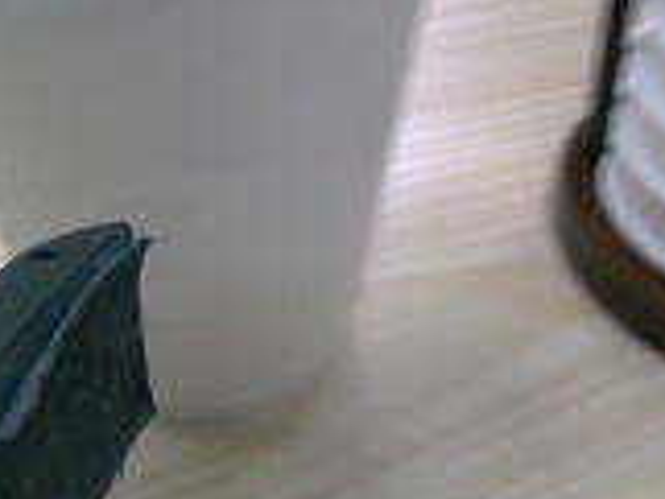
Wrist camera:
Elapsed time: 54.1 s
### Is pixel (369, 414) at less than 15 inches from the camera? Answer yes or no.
yes

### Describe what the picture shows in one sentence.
A dark gripper finger is close to a large, smooth, pale grey object on a light wood-grain surface, with a stack of white, ridged items in a dark brown holder at the right edge.

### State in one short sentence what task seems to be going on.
The gripper seems to be reaching for or handling a pale, smooth, cup-like object.

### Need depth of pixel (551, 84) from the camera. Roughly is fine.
Looks like 10 inches.

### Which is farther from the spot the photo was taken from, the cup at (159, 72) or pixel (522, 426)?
My answer is pixel (522, 426).

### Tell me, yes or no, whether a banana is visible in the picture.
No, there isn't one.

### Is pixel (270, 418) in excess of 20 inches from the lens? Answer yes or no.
no

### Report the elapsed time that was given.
54.1 s

